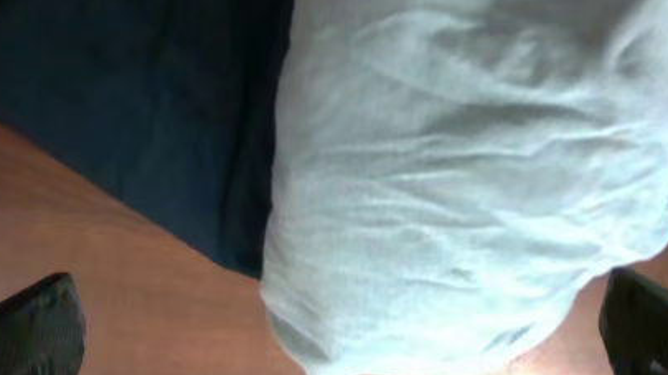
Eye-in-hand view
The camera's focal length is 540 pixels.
[request] Lateral offset direction of the navy garment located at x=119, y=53 relative to the TCP: left or right?
A. left B. right
[reply] A
[request] How far forward of the tool tip is the navy garment, along the tool axis?
A. 0.32 m B. 0.15 m
[reply] B
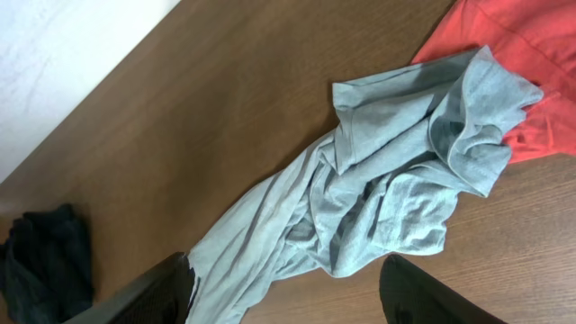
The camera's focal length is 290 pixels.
[request] Lateral offset direction of the red T-shirt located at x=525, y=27 relative to the TCP: left or right?
A. left B. right
[reply] B
[request] How far forward of the tool tip is the red T-shirt, along the tool axis?
A. 0.21 m B. 0.10 m
[reply] A
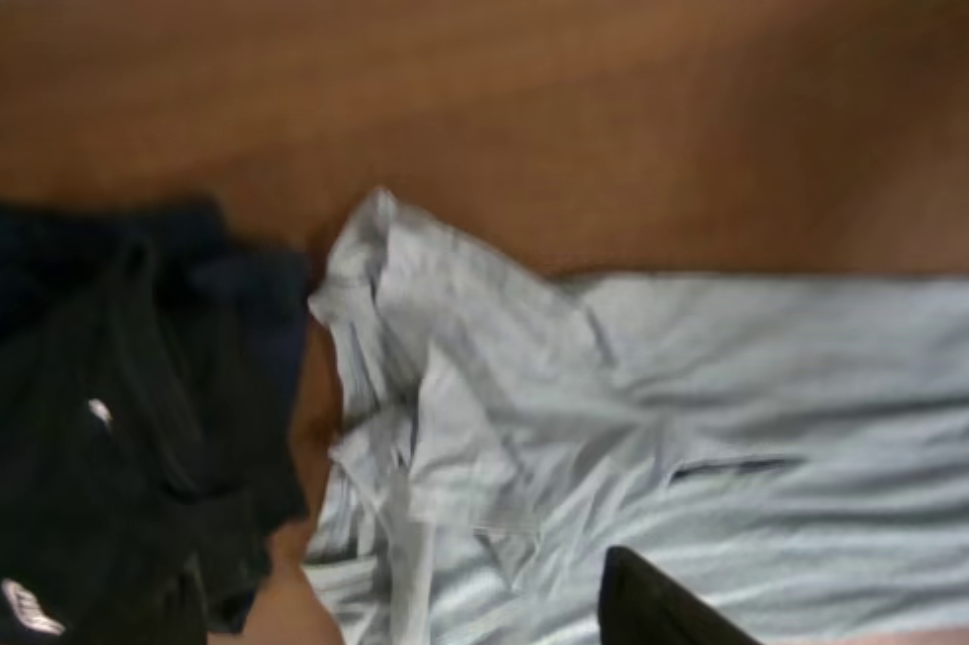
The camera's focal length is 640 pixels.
[request] Lateral offset direction of the navy garment located at x=6, y=316 relative to the TCP: left or right?
A. right B. left
[reply] B
[request] How far forward of the tool tip is the navy garment located at x=6, y=316, along the tool axis?
A. 0.59 m B. 0.27 m
[reply] B
